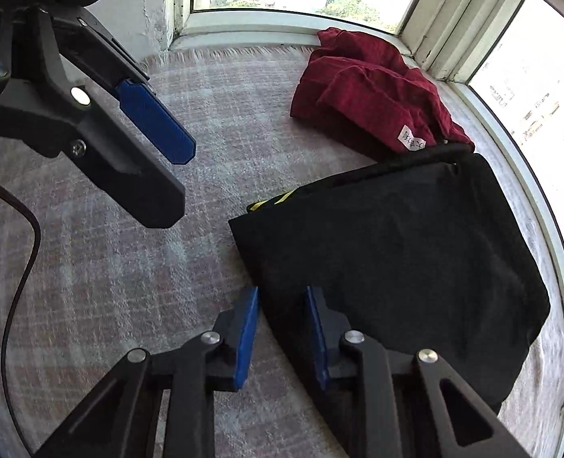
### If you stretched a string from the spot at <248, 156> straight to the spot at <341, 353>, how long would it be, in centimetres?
12.7cm

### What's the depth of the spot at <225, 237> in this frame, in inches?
5.1in

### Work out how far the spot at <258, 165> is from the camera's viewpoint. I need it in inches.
6.0in

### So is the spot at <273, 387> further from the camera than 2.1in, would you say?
yep

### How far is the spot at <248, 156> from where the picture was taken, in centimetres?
15.4cm

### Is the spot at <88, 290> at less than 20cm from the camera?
yep

